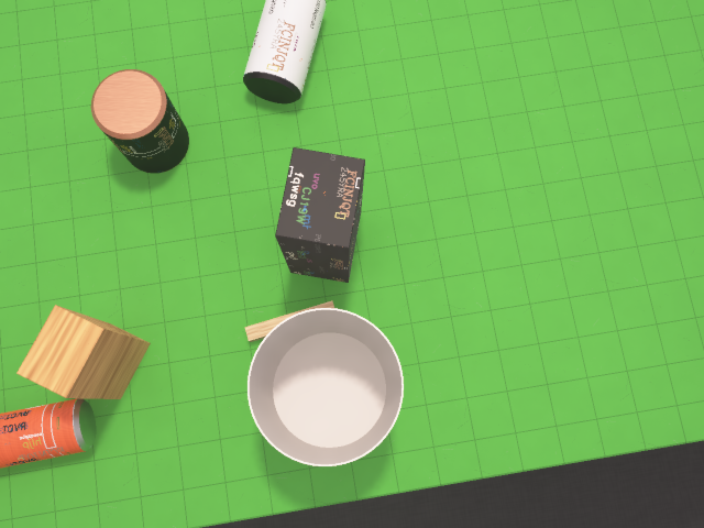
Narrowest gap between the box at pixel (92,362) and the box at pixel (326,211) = 16.7 cm
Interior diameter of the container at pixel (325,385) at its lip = 12.8 cm
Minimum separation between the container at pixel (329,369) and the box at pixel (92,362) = 13.2 cm
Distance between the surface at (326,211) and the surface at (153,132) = 21.2 cm
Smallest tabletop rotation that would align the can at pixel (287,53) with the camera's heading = 11 degrees
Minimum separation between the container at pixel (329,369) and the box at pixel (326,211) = 5.0 cm
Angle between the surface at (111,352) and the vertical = 0 degrees
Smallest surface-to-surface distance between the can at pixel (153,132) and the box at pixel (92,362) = 17.1 cm
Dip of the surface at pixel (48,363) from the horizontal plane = 0 degrees
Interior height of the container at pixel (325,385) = 15.2 cm
